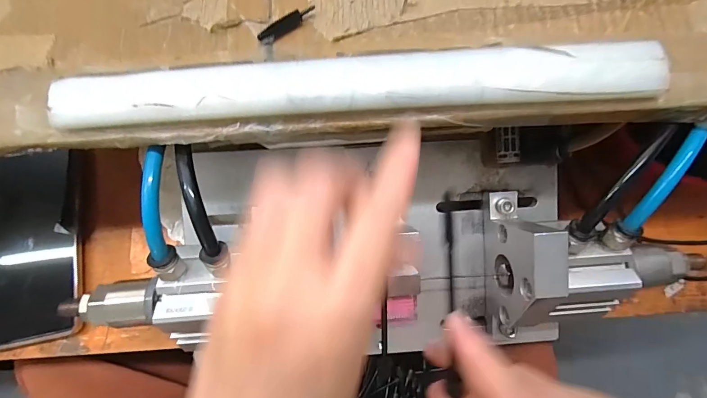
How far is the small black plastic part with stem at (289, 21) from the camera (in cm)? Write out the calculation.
Endpoints: (258, 40), (315, 7)
True span ≈ 3.5 cm
Apparent span = √((315 - 258)² + (40 - 7)²) = 66 px
Focal length ≈ 350 px
Depth = focal length · true span / apparent span = 350 · 3.5 / 66 = 18.6 cm
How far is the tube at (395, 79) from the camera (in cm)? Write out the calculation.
Endpoints: (46, 103), (669, 68)
True span ≈ 30.1 cm
Apparent span = √((669 - 46)² + (103 - 68)²) = 624 px
Depth = focal length · true span / apparent span = 350 · 30.1 / 624 = 16.9 cm
